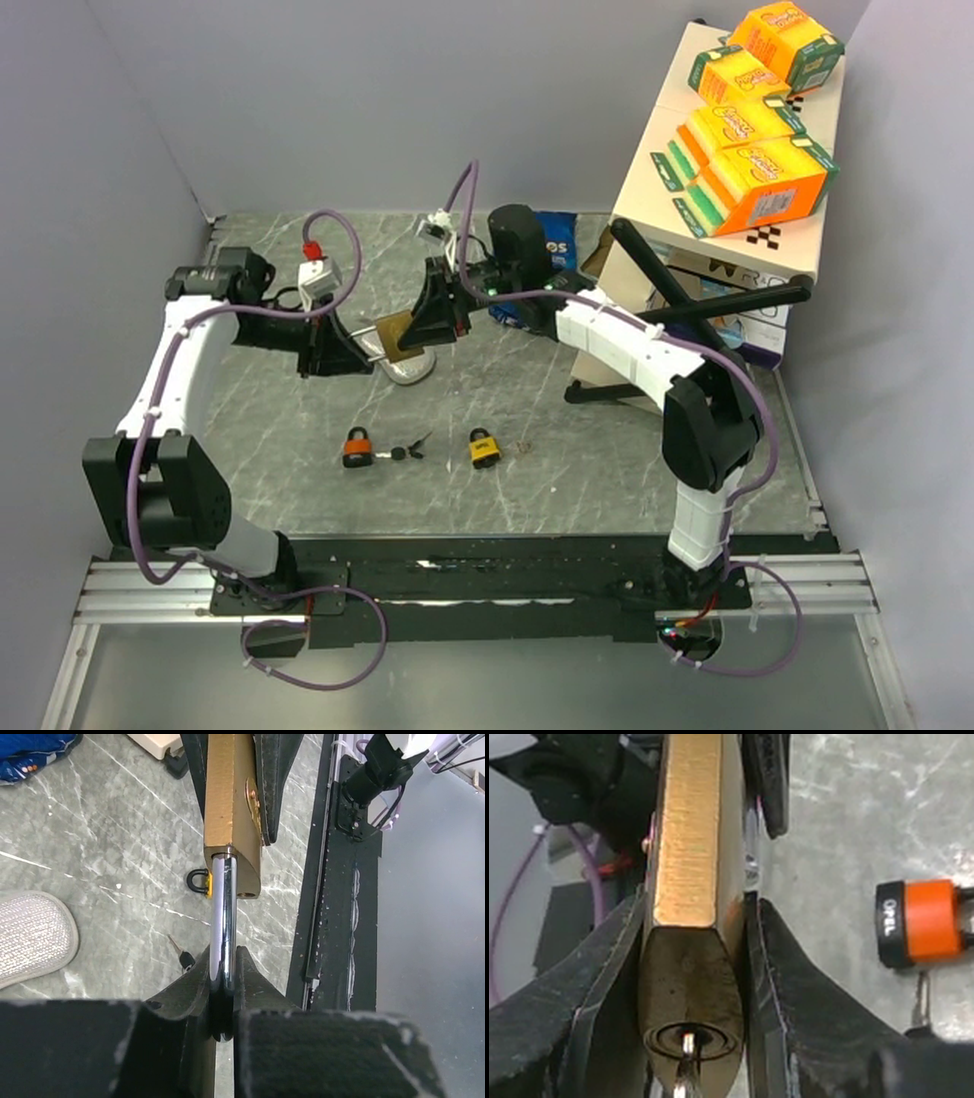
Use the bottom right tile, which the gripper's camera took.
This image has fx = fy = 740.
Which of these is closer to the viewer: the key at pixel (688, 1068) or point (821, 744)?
the key at pixel (688, 1068)

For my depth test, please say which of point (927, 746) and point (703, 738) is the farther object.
point (927, 746)

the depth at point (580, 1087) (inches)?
3.4 in

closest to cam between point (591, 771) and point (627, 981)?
point (627, 981)

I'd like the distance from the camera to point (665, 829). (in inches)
4.4 in

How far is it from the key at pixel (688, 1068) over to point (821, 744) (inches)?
16.0 in

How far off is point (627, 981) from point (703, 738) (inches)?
1.6 in

